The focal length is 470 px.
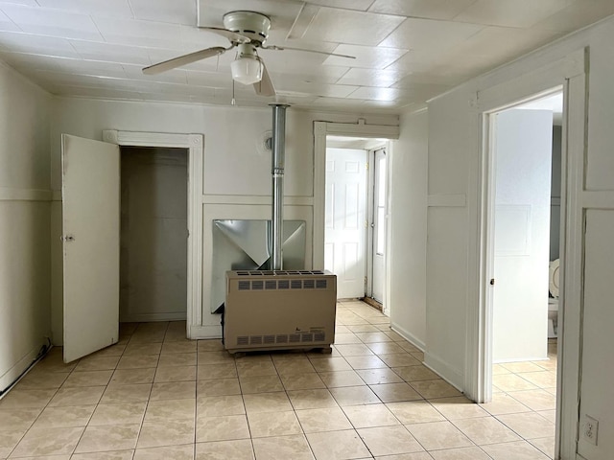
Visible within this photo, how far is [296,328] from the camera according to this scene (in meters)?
4.03

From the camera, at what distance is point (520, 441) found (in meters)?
2.64

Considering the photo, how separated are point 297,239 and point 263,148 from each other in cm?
94

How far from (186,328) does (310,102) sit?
8.18ft

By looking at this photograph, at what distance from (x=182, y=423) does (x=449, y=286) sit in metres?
2.06

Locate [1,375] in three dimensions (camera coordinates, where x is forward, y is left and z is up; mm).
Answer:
(3107, 2016, -959)

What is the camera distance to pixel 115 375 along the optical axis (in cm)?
352

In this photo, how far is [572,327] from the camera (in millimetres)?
2334

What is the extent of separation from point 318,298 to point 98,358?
1888mm

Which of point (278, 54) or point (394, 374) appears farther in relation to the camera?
point (394, 374)

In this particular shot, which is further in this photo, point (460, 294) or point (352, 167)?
point (352, 167)

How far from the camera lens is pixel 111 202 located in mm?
4141

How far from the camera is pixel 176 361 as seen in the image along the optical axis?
385cm

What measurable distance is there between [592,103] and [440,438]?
1913mm

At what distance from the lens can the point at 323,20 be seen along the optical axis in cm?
224

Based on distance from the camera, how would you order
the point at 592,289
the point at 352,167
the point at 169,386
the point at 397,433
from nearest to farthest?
1. the point at 592,289
2. the point at 397,433
3. the point at 169,386
4. the point at 352,167

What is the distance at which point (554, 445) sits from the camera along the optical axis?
2.58 m

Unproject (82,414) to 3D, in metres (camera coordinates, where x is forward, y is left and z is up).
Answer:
(2.87, 1.36, -1.12)

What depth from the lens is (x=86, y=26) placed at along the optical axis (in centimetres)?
241

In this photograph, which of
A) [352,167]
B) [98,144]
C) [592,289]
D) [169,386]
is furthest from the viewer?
[352,167]

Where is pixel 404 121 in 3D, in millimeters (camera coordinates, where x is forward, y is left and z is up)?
(4648, -961, 1075)

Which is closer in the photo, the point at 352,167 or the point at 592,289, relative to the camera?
the point at 592,289

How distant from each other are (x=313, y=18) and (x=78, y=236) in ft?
8.67
